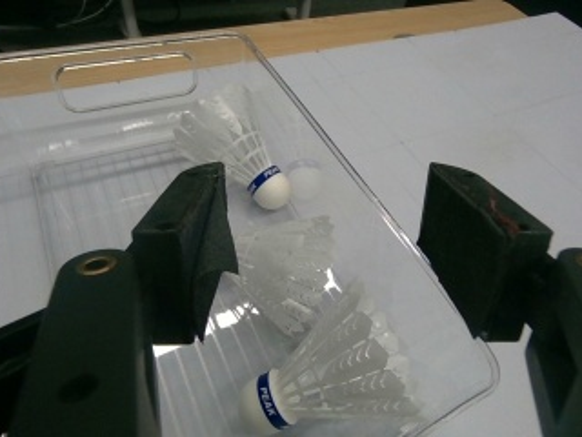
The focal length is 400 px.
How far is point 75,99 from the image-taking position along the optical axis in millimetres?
324

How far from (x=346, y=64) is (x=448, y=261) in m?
0.35

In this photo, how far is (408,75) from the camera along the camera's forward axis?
1.331 feet

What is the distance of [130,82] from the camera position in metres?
0.34

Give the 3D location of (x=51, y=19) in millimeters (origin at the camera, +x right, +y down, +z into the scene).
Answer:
(-927, -774, 1558)

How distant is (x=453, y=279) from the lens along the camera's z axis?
0.314ft

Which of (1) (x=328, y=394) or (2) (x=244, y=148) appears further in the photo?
(2) (x=244, y=148)

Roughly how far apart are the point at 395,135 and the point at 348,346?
0.24 metres

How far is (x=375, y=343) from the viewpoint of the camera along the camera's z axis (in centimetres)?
14.4

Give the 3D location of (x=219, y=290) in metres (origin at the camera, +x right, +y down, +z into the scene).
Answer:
(-0.042, 0.042, 0.234)

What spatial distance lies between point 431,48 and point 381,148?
0.20 metres

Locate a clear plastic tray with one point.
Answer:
[2,182]

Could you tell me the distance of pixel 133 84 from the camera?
13.57 inches

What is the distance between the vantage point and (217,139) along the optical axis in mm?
248

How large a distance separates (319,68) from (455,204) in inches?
13.14

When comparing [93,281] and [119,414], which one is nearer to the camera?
[119,414]

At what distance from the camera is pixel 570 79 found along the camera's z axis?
0.44 m

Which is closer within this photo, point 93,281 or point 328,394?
point 93,281
